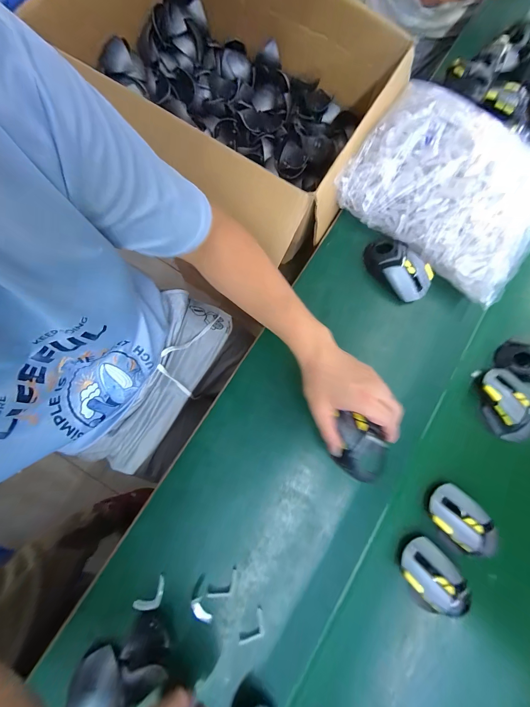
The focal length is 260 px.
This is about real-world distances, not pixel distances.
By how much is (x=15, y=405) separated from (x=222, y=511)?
0.921ft

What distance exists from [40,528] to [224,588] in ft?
3.25

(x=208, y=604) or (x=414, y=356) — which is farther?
(x=414, y=356)

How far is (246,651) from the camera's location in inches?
13.27

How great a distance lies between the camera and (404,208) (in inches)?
16.23

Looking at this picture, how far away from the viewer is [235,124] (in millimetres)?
534

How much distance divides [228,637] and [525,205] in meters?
0.73

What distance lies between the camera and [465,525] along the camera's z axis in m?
0.37

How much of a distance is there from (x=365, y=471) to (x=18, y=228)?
0.41m

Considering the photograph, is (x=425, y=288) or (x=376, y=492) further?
(x=425, y=288)

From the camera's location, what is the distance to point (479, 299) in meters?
0.41

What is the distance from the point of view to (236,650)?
0.34 meters

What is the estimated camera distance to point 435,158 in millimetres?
393

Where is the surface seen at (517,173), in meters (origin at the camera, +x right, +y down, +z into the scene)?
(0.373, -0.266, 0.385)

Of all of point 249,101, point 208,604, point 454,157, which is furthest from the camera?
point 249,101

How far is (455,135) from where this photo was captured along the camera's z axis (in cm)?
40.1

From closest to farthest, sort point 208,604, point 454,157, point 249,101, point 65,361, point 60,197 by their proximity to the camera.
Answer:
point 60,197 < point 65,361 < point 208,604 < point 454,157 < point 249,101

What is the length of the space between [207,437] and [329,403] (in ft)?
0.63

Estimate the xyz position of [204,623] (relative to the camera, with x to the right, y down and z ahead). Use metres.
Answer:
(-0.079, 0.353, 0.341)

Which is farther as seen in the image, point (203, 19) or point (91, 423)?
point (203, 19)

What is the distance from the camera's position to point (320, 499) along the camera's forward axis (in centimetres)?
38.0

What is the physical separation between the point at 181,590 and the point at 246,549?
9.7cm

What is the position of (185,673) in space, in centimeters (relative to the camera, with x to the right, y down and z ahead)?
(-9.8, 39.3, 32.1)
